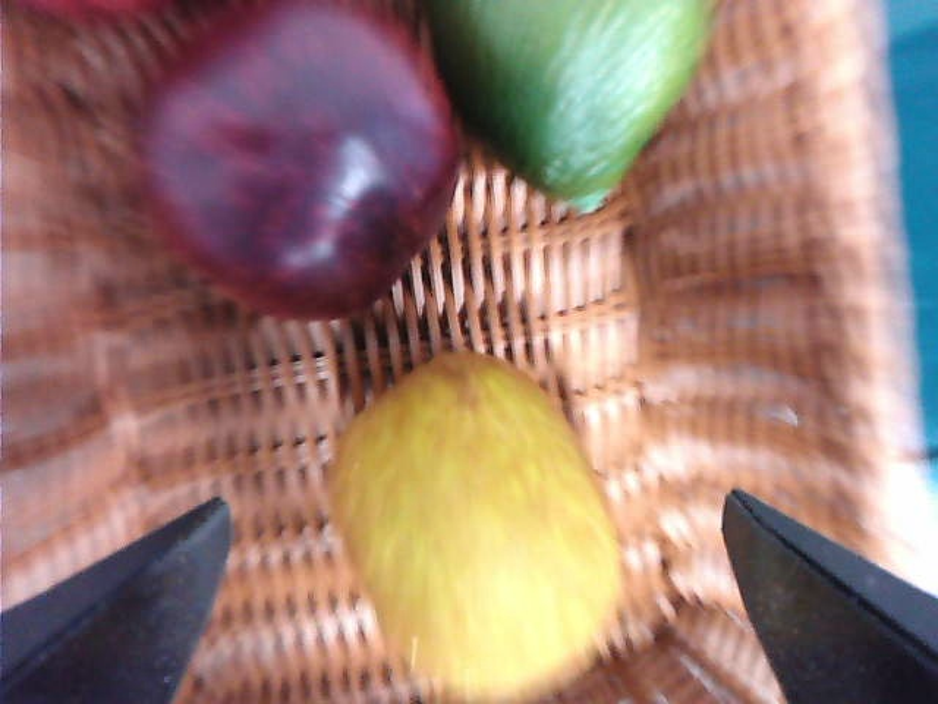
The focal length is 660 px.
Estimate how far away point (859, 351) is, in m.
0.127
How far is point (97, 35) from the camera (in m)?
0.149
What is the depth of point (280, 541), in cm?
17.0
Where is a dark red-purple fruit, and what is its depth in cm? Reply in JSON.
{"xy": [299, 154], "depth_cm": 10.5}
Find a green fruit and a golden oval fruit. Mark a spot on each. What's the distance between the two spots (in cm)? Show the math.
Green fruit: pixel (573, 81), depth: about 12.1 cm
Golden oval fruit: pixel (475, 521), depth: about 12.5 cm
Gap across the image: about 8.3 cm
Depth gap = 12.5 - 12.1 = 0.4 cm
Total distance = sqrt(gap across the image^2 + depth gap^2) = sqrt(8.3^2 + 0.4^2) = 8.3 cm
